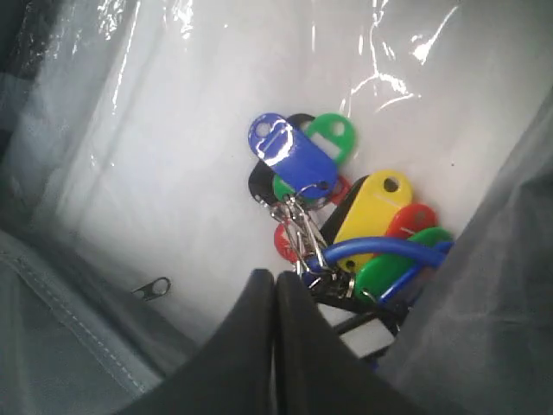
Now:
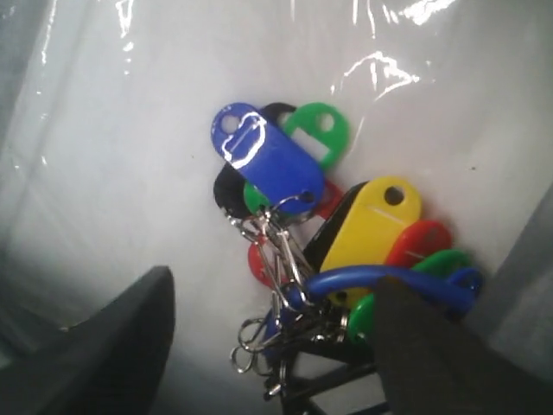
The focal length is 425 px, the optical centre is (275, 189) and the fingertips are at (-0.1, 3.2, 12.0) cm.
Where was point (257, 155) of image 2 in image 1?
[285, 153]
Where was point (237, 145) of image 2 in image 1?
[268, 146]
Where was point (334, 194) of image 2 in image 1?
[344, 185]
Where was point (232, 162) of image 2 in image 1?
[264, 159]
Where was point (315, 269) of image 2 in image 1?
[329, 244]
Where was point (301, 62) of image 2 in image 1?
[319, 82]
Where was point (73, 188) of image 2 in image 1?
[137, 179]
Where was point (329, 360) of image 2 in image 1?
[341, 311]
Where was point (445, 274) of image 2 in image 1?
[430, 244]
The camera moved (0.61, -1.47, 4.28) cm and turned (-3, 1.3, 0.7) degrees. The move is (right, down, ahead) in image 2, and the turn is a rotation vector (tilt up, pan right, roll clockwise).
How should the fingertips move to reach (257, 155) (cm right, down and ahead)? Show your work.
Same point in image 1: (285, 153)
Lens distortion: small
Without the rotation = (285, 153) rotated by (3, -1.3, -0.7) degrees = (275, 130)
Shift in y = 130 − 155 = -25 px
Pixels from centre = 130 − 189 = -59 px
Depth = (focal length × move down − pixels from centre × move ahead) ÷ shift = (425 × (-1.47) − (-59) × 4.28) ÷ (-25) = (-624.75 − (-252.52)) ÷ (-25) = -372.23 ÷ (-25) = 14.9 cm
Right of the camera = (x − centre x) × depth ÷ focal length = (257 − 275) × 14.9 ÷ 425 = -0.6 cm
Down from the camera = (y − centre y) × depth ÷ focal length = (155 − 189) × 14.9 ÷ 425 = -1.2 cm
From the fingertips = (right, down, depth) − fingertips = (-0.6, -1.2, 14.9) − (-0.1, 3.2, 12.0) = (-0.5, -4.4, 2.9) cm
Would closing now pinch that exact spot? no
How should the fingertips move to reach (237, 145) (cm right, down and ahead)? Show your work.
Same point in image 1: (268, 146)
Lens distortion: small
Without the rotation = (268, 146) rotated by (3, -1.3, -0.7) degrees = (258, 123)
Shift in y = 123 − 145 = -22 px
Pixels from centre = 123 − 189 = -66 px
Depth = (focal length × move down − pixels from centre × move ahead) ÷ shift = (425 × (-1.47) − (-66) × 4.28) ÷ (-22) = (-624.75 − (-282.48)) ÷ (-22) = -342.27 ÷ (-22) = 15.6 cm
Right of the camera = (x − centre x) × depth ÷ focal length = (237 − 275) × 15.6 ÷ 425 = -1.4 cm
Down from the camera = (y − centre y) × depth ÷ focal length = (145 − 189) × 15.6 ÷ 425 = -1.6 cm
From the fingertips = (right, down, depth) − fingertips = (-1.4, -1.6, 15.6) − (-0.1, 3.2, 12.0) = (-1.3, -4.8, 3.6) cm
Would closing now pinch that exact spot? no
